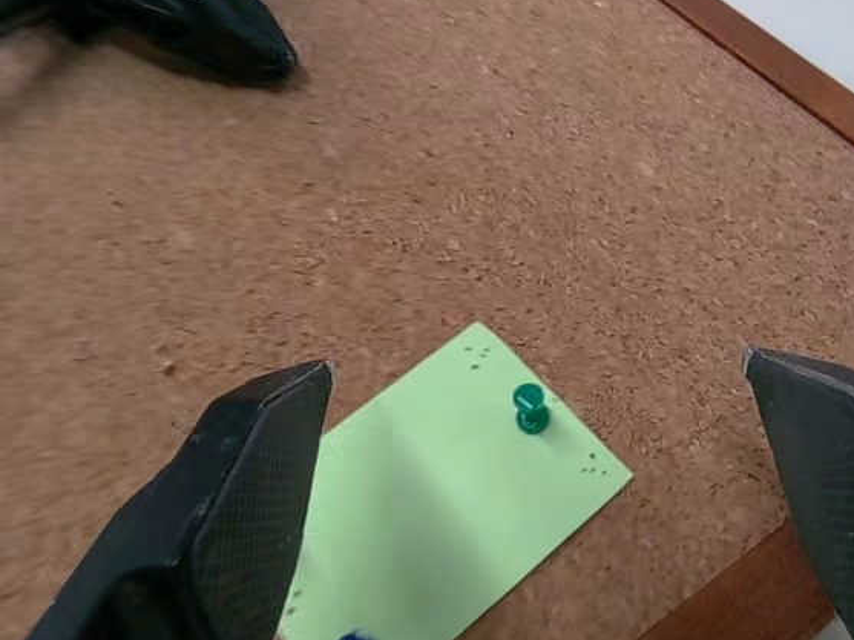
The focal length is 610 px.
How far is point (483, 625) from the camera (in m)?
0.117
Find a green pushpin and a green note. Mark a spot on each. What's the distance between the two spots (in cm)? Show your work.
Green pushpin: at (529, 396), depth ≈ 12.9 cm
Green note: at (440, 504), depth ≈ 12.8 cm
Difference across the image ≈ 3.0 cm
Depth difference = 12.9 - 12.8 = 0.1 cm
Straight-line distance = √(difference across the image² + depth difference²) = √(3.0² + 0.1²) = 3.0 cm
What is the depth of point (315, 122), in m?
0.190
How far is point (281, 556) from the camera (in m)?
0.081
